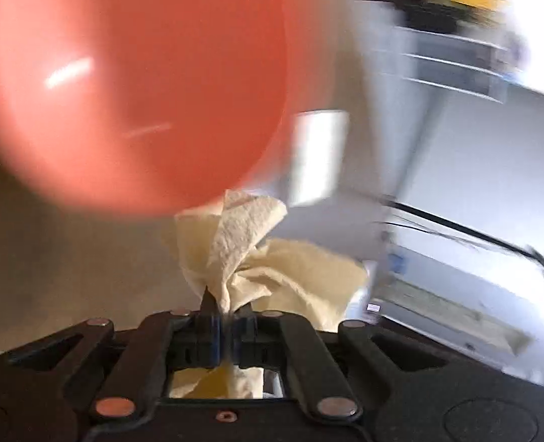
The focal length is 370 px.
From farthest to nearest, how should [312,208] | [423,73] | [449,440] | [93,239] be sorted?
[423,73], [312,208], [93,239], [449,440]

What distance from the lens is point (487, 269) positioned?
3253 mm

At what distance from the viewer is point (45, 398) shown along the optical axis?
0.162ft

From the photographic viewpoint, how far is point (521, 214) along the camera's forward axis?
331.9 cm

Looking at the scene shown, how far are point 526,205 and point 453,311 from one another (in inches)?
69.55

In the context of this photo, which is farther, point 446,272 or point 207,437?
point 446,272

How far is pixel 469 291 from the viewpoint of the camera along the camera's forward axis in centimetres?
367.5

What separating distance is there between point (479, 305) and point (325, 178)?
4094 mm

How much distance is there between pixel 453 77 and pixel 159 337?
11.571 ft

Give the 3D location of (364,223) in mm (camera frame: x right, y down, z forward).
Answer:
(211, 6, 830)

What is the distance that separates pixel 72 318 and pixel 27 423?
27.6 centimetres

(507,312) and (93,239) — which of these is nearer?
(93,239)

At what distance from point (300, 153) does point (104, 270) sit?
300mm

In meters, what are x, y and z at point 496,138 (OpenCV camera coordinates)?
(2.730, -0.948, 3.773)

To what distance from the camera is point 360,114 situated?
2.016 feet

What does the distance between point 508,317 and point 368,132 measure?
4.020m

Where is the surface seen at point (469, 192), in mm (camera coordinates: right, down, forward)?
(2173, -295, 3639)

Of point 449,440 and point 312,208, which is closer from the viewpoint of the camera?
point 449,440

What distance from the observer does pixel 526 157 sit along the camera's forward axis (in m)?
3.534

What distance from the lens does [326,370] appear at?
7.1 cm

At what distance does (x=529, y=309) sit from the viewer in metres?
3.066

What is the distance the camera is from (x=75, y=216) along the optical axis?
25.3cm

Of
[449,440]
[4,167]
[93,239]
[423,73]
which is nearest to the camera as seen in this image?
[449,440]
